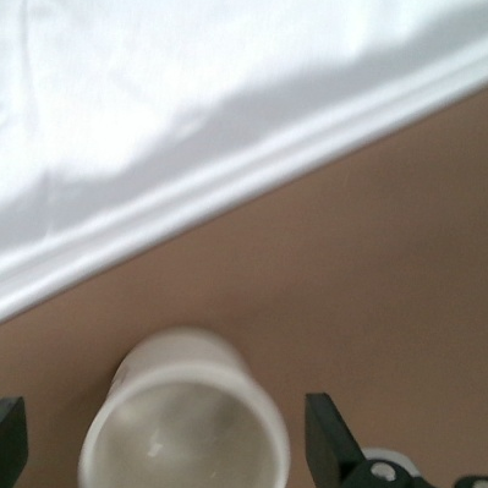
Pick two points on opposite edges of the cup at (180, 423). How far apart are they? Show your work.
Physical size: about 9.8 cm
Edge pixels: (92, 423), (283, 423)
Apparent size = 283 - 92 = 191 px
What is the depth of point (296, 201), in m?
0.305
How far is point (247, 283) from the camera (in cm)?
30.4
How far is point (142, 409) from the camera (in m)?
0.296
